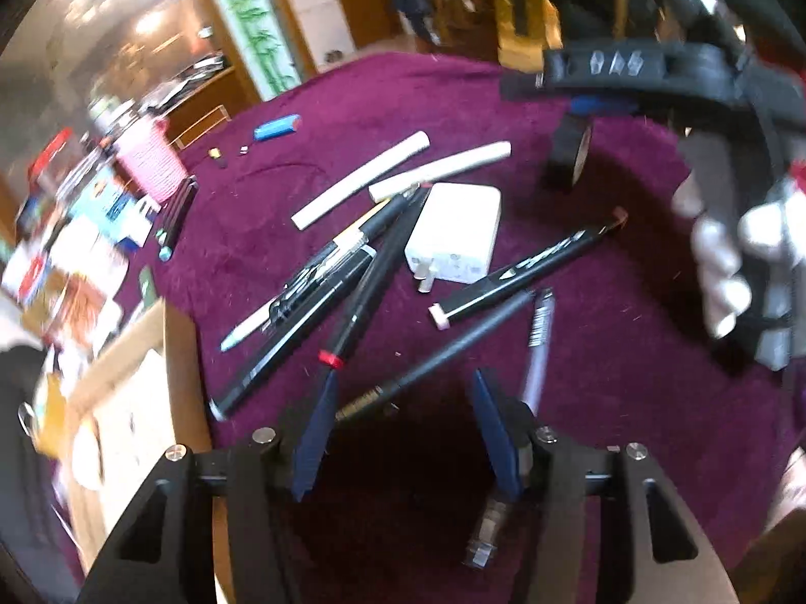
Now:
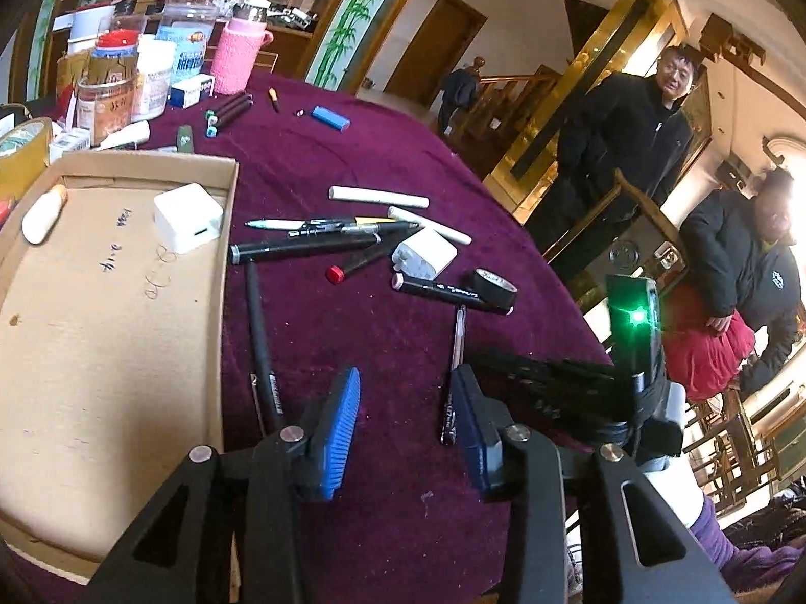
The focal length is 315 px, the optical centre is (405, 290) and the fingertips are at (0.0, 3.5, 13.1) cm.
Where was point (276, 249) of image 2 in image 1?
[254, 375]
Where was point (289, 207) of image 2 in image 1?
[259, 283]
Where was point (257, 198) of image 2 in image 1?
[223, 302]
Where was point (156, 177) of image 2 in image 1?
[126, 364]
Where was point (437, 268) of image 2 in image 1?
[482, 253]
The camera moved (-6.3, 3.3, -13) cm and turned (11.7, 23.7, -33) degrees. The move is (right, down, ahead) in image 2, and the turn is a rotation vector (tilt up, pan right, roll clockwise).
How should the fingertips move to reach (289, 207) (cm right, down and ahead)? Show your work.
Match in image 1: (259, 283)
Lens distortion: small
Without the rotation = (259, 283) rotated by (-11.7, -23.7, 33) degrees = (82, 203)
Shift in x = 82 − 289 = -207 px
Pixels from centre = 82 − 405 = -323 px
Depth = (focal length × move right − pixels from centre × move ahead) ÷ shift = (315 × (-6.3) − (-323) × (-13)) ÷ (-207) = (-1984.5 − 4199) ÷ (-207) = -6183.5 ÷ (-207) = 29.9 cm
Right of the camera ≈ -11.9 cm
Down from the camera ≈ -8.6 cm
From the fingertips = (right, down, depth) − fingertips = (-11.9, -8.6, 29.9) − (0.0, 3.5, 13.1) = (-11.9, -12.1, 16.8) cm
Between the fingers? no
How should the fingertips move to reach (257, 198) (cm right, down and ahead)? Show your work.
Match in image 1: (223, 302)
Lens distortion: large, but it has little effect on this depth
Without the rotation = (223, 302) rotated by (-11.7, -23.7, 33) degrees = (5, 190)
Shift in x = 5 − 257 = -252 px
Pixels from centre = 5 − 405 = -400 px
Depth = (focal length × move right − pixels from centre × move ahead) ÷ shift = (315 × (-6.3) − (-400) × (-13)) ÷ (-252) = (-1984.5 − 5200) ÷ (-252) = -7184.5 ÷ (-252) = 28.5 cm
Right of the camera ≈ -15.1 cm
Down from the camera ≈ -9.4 cm
From the fingertips = (right, down, depth) − fingertips = (-15.1, -9.4, 28.5) − (0.0, 3.5, 13.1) = (-15.1, -12.9, 15.4) cm
Between the fingers? no
